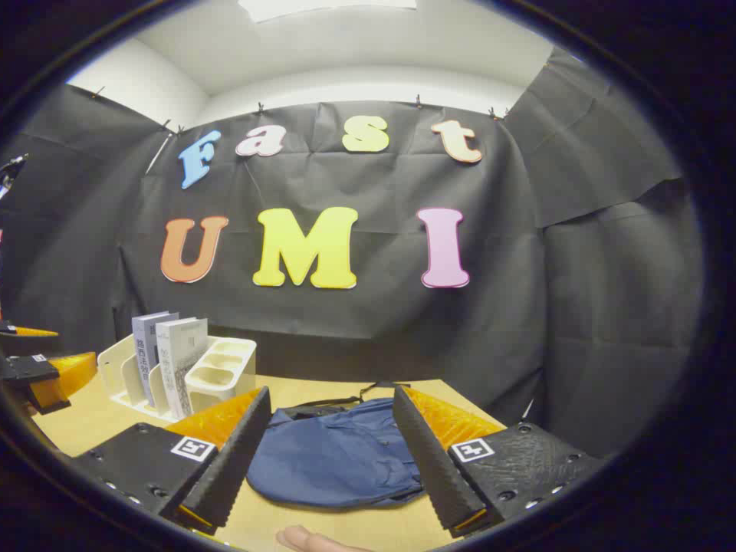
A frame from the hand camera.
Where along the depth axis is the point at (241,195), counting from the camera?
It's roughly 85.6 centimetres from the lens.
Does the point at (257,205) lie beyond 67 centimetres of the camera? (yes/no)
Yes.
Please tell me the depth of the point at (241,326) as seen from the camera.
About 75.0 centimetres.
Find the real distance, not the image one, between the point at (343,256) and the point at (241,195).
Close to 50.2 centimetres.
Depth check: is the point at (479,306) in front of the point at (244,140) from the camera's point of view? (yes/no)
Yes.
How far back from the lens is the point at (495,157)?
86.2 centimetres.
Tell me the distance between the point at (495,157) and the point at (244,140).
roughly 110.7 centimetres
